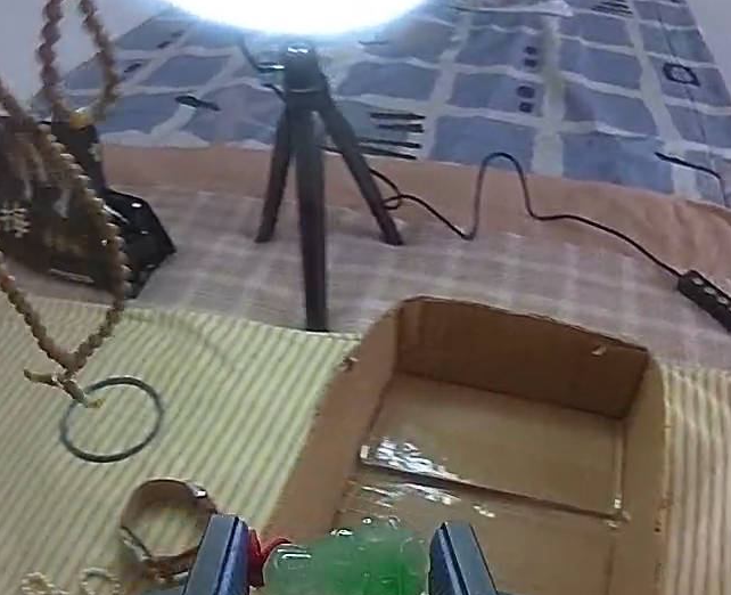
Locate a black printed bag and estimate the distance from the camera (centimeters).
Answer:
(64, 222), 51.6 centimeters

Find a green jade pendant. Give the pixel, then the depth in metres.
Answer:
[354,570], 0.113 metres

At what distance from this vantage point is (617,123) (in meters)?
0.800

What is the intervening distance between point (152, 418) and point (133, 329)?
93 millimetres

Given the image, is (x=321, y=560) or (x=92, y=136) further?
(x=92, y=136)

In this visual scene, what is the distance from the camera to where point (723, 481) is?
0.377 metres

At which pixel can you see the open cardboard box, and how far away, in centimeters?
(508, 359), 42.4 centimeters

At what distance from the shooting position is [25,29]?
90.8cm

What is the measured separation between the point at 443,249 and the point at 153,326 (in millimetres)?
239

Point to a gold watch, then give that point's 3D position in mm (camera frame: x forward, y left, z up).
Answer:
(161, 524), at (374, 117, -129)

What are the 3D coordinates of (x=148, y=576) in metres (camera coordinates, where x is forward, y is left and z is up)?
(0.349, 0.119, -0.152)

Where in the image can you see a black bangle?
(112, 422)

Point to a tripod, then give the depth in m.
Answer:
(304, 130), 0.464 m

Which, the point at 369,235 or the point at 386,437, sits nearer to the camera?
the point at 386,437

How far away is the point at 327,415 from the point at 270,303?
183mm

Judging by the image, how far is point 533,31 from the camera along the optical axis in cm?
105.7

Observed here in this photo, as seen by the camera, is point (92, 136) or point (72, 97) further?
point (72, 97)

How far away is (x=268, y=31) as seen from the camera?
0.419 meters

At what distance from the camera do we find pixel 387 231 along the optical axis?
579 mm

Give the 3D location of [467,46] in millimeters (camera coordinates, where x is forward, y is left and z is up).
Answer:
(1005, -156, 380)

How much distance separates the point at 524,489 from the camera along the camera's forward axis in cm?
37.8

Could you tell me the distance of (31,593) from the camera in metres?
0.335

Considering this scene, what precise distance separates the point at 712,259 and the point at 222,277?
0.418 meters
